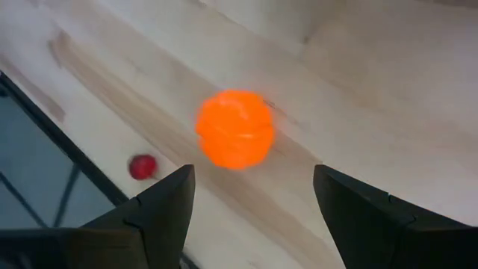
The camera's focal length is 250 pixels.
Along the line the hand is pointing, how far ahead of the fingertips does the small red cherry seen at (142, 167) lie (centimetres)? 8.4 cm
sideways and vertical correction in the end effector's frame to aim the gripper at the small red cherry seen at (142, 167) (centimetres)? 9.0 cm to the left, 4.2 cm down
